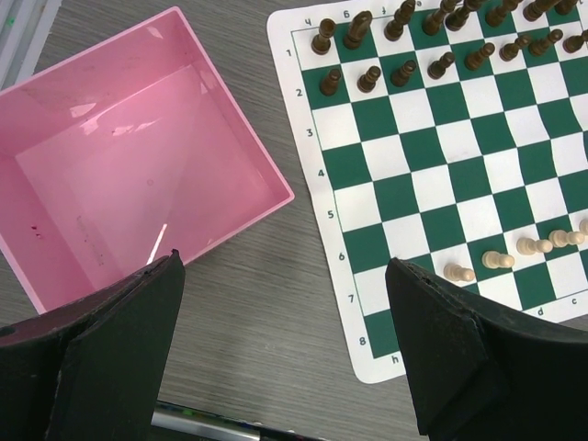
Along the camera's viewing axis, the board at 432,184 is 12.8 in out.
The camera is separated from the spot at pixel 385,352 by 12.1 in.
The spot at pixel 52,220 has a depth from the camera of 11.0 in.
